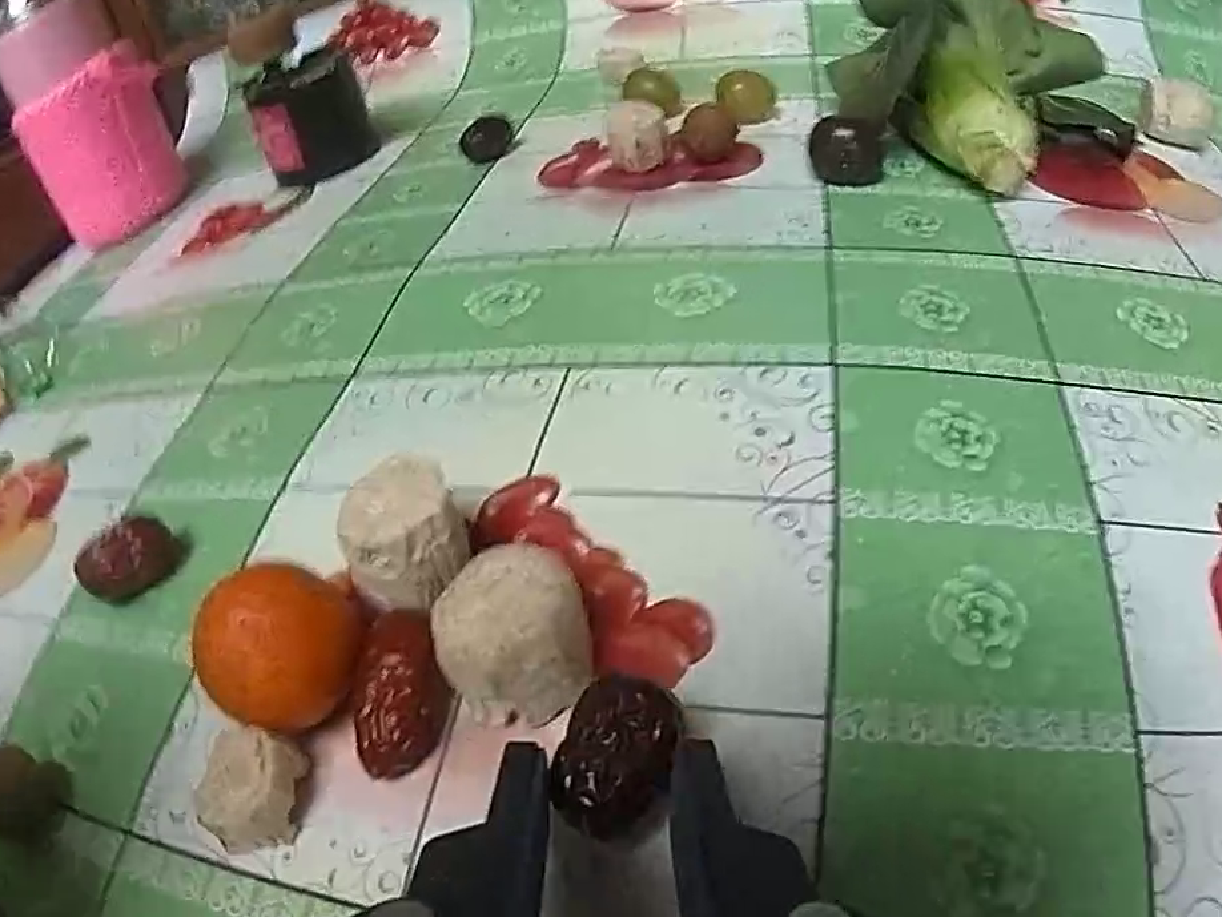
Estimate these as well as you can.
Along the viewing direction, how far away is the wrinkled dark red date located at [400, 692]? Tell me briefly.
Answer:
Depth: 14.0 cm.
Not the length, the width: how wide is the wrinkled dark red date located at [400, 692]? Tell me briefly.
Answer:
About 1.8 cm across.
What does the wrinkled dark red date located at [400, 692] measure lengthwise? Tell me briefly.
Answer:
Approximately 3.0 cm.
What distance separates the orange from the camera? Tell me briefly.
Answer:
It's roughly 13.6 cm from the lens.
